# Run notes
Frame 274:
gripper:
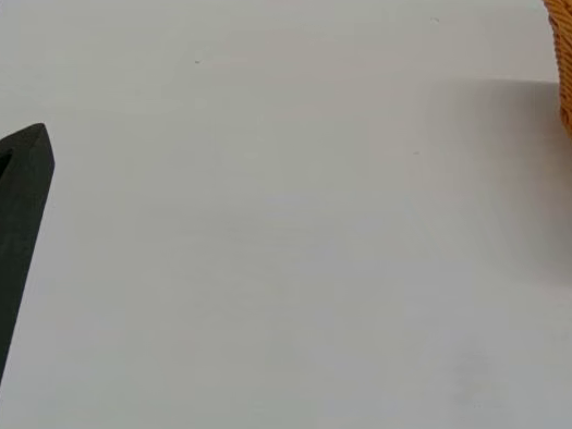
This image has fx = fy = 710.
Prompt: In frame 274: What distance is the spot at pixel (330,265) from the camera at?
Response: 37.9 centimeters

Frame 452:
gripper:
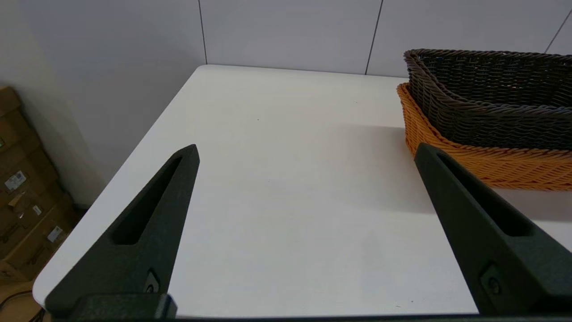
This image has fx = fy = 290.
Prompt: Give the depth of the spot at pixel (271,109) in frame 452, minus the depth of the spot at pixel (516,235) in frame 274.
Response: 14.5 centimeters

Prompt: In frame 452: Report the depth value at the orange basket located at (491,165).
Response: 35.8 centimeters

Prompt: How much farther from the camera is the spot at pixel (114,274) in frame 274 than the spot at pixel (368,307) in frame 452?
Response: 8.5 centimeters

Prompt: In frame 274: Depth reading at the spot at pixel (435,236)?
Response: 40.2 centimeters

